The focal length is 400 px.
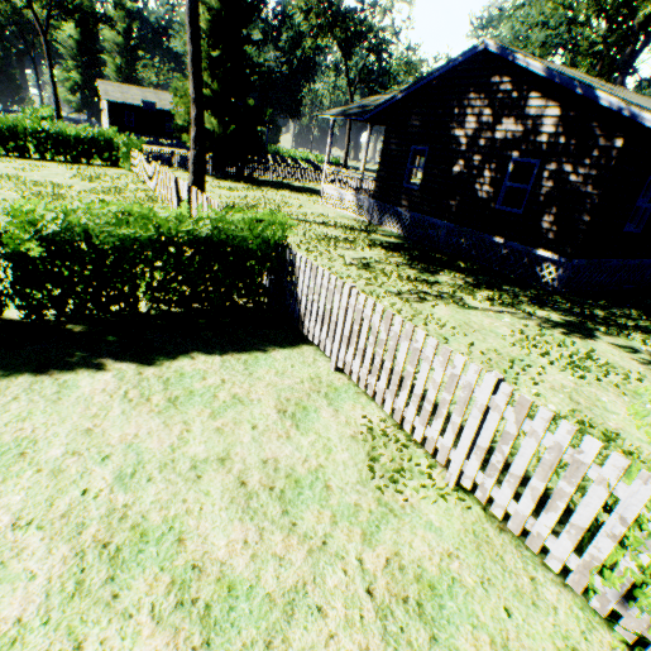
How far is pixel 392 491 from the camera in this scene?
4.13 meters

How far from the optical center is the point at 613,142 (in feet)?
37.5

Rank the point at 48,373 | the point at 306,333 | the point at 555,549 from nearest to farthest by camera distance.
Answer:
the point at 555,549 → the point at 48,373 → the point at 306,333

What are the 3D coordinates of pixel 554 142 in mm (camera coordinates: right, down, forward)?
(6721, -5358, 12741)

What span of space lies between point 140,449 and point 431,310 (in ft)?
24.0

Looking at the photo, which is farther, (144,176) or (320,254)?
(144,176)

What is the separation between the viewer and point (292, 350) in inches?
263

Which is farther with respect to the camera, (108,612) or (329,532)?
(329,532)

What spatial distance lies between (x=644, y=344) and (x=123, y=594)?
1123 centimetres

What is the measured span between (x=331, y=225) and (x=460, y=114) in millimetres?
6233

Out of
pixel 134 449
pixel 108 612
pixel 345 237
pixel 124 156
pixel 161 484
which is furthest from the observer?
pixel 124 156

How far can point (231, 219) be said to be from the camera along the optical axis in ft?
22.7

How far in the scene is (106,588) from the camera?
2.76 metres

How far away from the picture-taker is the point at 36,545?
295 cm

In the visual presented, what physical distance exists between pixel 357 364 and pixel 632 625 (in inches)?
145

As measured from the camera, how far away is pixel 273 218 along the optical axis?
7.63 metres

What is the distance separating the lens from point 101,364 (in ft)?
17.8

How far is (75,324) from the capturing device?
6.35 meters

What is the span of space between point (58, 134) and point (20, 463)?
92.2ft

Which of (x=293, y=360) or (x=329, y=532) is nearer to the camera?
(x=329, y=532)

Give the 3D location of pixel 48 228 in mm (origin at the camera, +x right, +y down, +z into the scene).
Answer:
(-3833, -1331, 5512)

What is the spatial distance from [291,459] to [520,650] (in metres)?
2.48

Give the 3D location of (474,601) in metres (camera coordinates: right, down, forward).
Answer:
(1.20, 2.23, 3.17)
